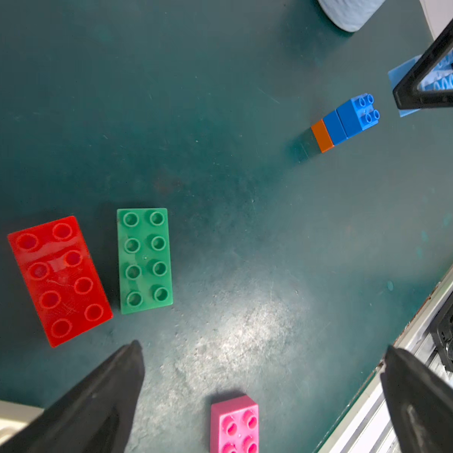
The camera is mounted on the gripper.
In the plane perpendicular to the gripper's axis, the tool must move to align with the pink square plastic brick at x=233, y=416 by 0.022 meters left and 0.109 meters down.
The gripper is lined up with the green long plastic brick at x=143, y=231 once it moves 0.081 meters left and 0.005 meters up.
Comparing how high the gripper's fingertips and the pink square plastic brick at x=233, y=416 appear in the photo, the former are higher.
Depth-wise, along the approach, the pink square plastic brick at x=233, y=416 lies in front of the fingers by 0.039 meters.
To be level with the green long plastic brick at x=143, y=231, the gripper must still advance 0.086 meters.
